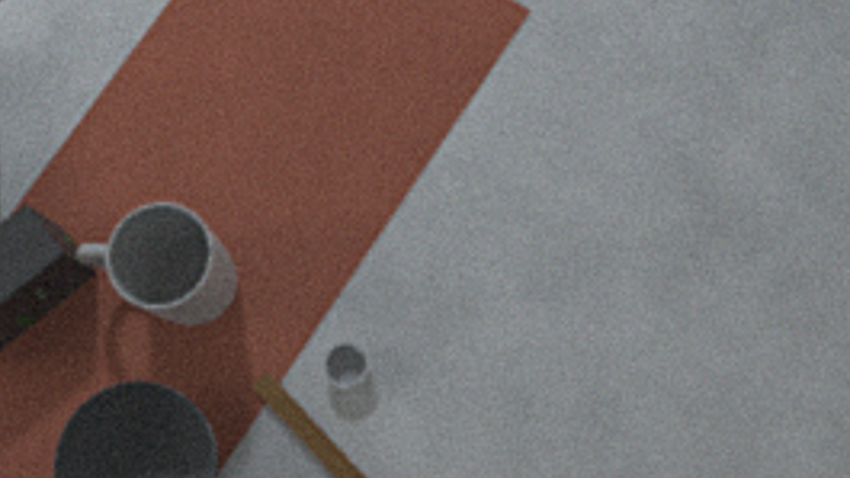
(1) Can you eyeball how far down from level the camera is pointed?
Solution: Approx. 77°
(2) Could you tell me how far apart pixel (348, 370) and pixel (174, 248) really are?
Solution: Approx. 17 cm
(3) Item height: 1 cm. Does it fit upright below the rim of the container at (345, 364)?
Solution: Yes
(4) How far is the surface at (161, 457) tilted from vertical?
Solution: Approx. 90°
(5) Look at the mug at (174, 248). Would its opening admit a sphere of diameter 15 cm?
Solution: No
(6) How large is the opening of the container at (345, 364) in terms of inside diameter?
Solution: Approx. 3 cm
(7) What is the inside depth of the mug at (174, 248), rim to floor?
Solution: Approx. 10 cm
